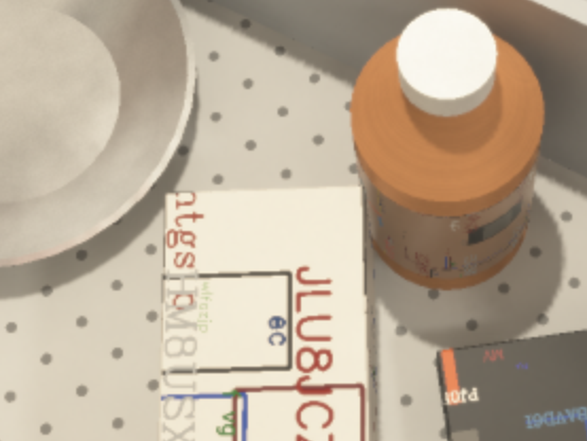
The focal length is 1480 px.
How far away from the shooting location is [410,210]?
49.1 centimetres

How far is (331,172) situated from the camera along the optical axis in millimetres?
587

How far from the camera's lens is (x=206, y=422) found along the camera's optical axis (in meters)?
0.483

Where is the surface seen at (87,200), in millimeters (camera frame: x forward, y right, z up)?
(580, -79, 8)

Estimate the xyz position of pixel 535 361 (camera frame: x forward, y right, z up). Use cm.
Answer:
(52.5, 8.6, -5.0)

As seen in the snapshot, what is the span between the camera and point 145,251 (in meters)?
0.584

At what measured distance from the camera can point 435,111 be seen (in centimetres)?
45.1

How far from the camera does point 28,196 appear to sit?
0.592 metres

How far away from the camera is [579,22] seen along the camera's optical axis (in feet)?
1.534

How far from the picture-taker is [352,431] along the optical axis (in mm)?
477

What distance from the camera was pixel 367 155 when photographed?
0.481m

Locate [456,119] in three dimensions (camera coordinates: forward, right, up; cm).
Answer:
(45.7, 5.0, 3.1)
